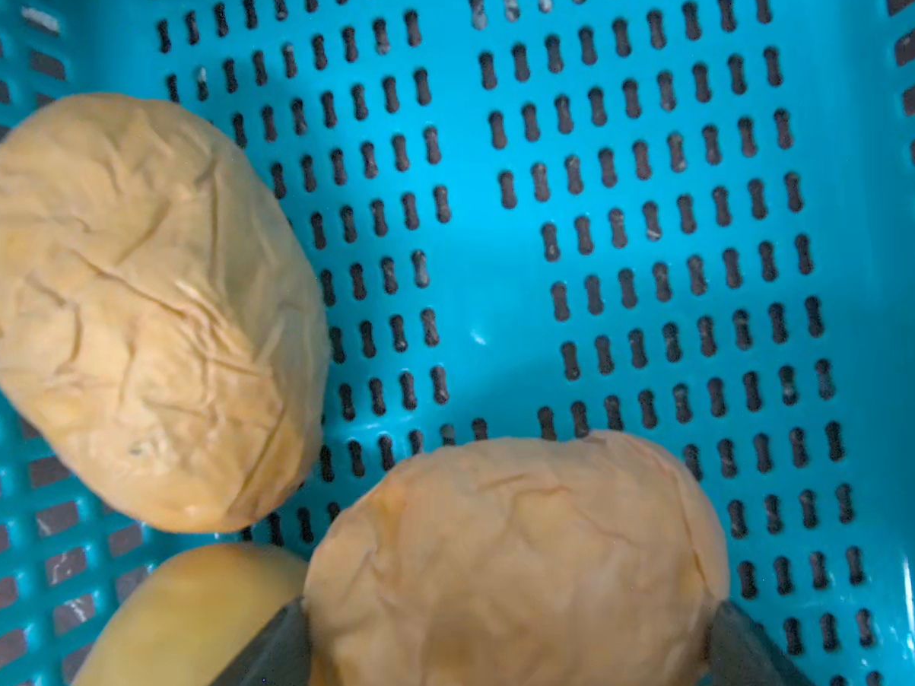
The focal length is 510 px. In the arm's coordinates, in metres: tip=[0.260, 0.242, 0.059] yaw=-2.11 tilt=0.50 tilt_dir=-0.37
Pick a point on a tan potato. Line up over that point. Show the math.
Tan potato: pixel (498, 544)
Going straight down, the gripper lands at: (508, 630)
Error right in the image ≈ -0.002 m
Error up in the image ≈ 0.016 m
Image right, in the arm's axes = (cos(yaw), sin(yaw)) = (cos(-2.11), sin(-2.11)) = (-0.513, -0.858)
Image up, in the arm's axes = (-sin(yaw), cos(yaw)) = (0.858, -0.513)
Move = error right × image right + error up × image up = -0.002 × (-0.513, -0.858) + 0.016 × (0.858, -0.513) = (0.015, -0.006) m
New position = tip + move = (0.260, 0.242) + (0.015, -0.006) = (0.275, 0.236) m
Length of the move = √(0.015² + (-0.006)²) = 0.016 m
Lined up before moving (within 0.02 m)? 0.016 < 0.02, so yes
